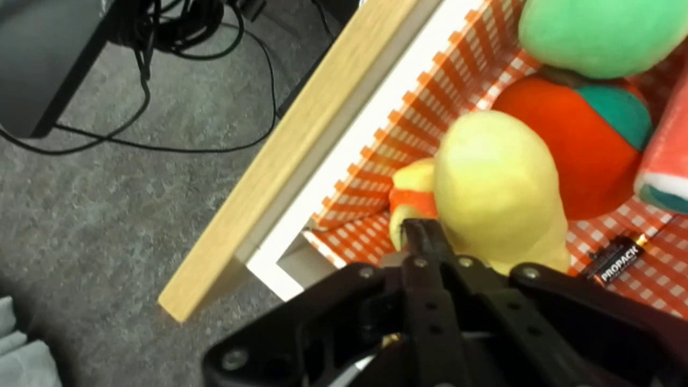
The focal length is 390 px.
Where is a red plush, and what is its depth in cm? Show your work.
Position in the image: (570, 150)
Edge pixels: (553, 82), (631, 195)
Apparent size = sqrt((631 - 553)^2 + (195 - 82)^2) = 137 px
Physical size ≈ 6.9 cm
Distance = focal length * physical size / apparent size = 390 * 6.9 / 137 = 19.6 cm
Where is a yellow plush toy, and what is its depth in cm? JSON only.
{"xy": [494, 188], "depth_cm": 15.3}
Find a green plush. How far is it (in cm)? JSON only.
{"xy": [602, 37], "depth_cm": 16.7}
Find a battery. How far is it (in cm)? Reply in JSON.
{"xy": [617, 263], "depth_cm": 25.5}
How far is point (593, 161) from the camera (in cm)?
19.0
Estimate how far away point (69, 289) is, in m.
1.33
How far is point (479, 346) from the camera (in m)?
0.09
